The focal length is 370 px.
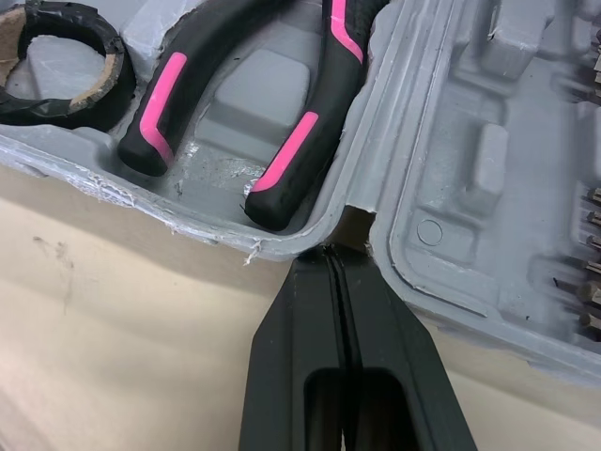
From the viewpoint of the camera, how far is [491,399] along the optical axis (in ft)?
0.319

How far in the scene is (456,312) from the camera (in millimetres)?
85

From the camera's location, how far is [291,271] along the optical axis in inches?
3.06

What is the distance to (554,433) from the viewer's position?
9.7cm

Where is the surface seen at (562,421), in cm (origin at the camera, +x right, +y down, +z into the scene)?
(7.2, 5.3, 9.8)

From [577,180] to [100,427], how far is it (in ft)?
0.493

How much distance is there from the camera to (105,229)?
0.343ft

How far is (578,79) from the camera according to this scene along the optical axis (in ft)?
0.425

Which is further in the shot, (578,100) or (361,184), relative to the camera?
(578,100)

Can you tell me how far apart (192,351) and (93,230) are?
0.045 metres

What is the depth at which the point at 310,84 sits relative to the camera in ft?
0.382

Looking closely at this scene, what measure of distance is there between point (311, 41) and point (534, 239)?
95mm

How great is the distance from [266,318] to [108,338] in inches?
2.17

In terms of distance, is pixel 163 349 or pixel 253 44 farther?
pixel 253 44

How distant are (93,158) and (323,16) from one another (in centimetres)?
8.4

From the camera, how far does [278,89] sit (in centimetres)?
11.2

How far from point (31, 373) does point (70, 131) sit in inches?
2.46

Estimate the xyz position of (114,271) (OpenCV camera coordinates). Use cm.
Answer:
(-5.2, 1.3, 10.3)

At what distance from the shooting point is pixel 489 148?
10.8 cm

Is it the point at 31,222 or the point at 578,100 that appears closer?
the point at 31,222

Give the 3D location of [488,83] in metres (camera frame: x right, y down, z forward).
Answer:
(0.065, -0.049, 0.124)
